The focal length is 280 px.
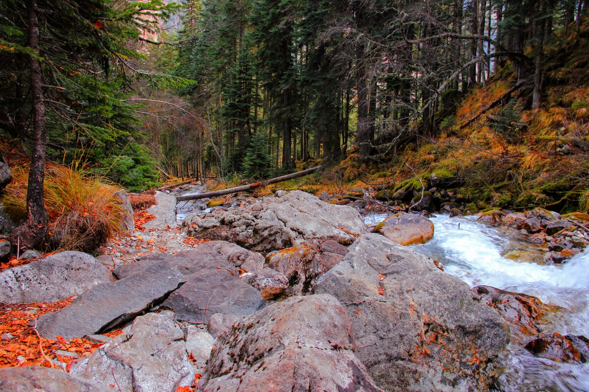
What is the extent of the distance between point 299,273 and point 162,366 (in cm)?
266

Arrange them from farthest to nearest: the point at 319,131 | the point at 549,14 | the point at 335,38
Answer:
1. the point at 319,131
2. the point at 335,38
3. the point at 549,14

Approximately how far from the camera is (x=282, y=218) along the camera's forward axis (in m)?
6.63

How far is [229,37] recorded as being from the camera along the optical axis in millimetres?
24031

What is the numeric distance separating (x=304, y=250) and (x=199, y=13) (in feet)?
96.7

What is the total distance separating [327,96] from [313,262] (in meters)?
12.4

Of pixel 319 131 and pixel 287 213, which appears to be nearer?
pixel 287 213

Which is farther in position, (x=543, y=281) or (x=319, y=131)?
(x=319, y=131)

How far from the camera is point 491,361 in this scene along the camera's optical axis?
9.34 ft

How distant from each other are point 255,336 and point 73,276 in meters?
2.74

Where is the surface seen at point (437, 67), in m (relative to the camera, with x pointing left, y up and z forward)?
(-6.63, 5.97, 12.95)

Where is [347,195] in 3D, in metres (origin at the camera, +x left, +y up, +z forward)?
(-2.24, 0.01, 11.74)

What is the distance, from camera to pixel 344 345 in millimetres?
2037

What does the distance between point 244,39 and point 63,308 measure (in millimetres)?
24249

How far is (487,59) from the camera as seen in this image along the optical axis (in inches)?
421

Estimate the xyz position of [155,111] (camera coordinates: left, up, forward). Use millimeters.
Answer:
(4633, 2819, 9305)

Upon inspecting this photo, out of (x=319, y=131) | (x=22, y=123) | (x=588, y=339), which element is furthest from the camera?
(x=319, y=131)

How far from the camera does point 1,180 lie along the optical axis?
3.96 m

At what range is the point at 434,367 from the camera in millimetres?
2600

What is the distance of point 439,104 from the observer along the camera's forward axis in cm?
1975

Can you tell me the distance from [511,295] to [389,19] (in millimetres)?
13014

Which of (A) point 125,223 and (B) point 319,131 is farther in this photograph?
(B) point 319,131

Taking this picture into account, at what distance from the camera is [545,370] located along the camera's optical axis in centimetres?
307
